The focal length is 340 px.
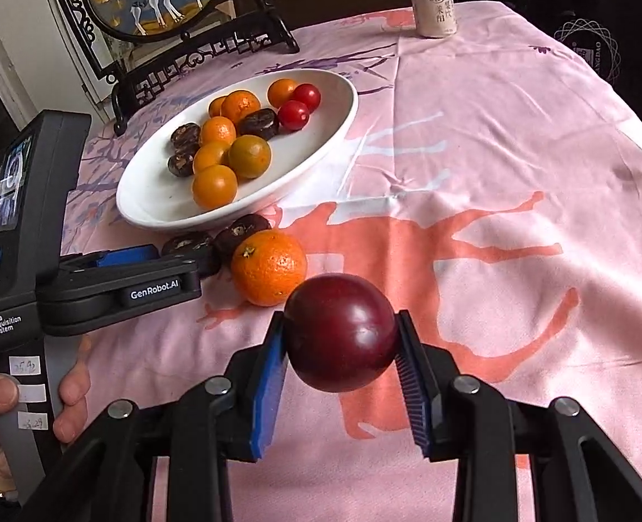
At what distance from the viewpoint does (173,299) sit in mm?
158

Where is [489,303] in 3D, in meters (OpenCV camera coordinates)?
(0.085, 0.023, 0.159)

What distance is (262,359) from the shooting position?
92mm

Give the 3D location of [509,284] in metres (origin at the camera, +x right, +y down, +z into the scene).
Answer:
(0.098, 0.014, 0.159)

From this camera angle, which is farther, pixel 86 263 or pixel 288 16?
pixel 288 16

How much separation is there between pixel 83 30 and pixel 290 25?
2.817ft

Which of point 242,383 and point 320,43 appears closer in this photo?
point 242,383

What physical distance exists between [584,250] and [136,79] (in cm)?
74.8

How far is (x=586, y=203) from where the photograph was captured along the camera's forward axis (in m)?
0.170

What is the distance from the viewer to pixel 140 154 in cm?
34.1

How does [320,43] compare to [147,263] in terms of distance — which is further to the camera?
[320,43]

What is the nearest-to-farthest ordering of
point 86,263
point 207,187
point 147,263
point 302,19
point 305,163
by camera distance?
point 147,263, point 86,263, point 305,163, point 207,187, point 302,19

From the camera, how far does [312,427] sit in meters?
0.151

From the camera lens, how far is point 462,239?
18.3cm

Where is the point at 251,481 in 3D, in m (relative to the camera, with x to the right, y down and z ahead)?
(-0.034, 0.105, 0.136)

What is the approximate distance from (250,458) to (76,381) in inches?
5.73

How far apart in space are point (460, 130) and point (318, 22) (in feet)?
3.640

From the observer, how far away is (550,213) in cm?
17.7

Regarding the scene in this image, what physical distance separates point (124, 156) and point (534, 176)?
537 mm

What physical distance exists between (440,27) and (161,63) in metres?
0.517

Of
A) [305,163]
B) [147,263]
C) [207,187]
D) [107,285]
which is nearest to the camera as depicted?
[107,285]

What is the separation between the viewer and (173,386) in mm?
186

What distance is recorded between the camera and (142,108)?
1.949 feet
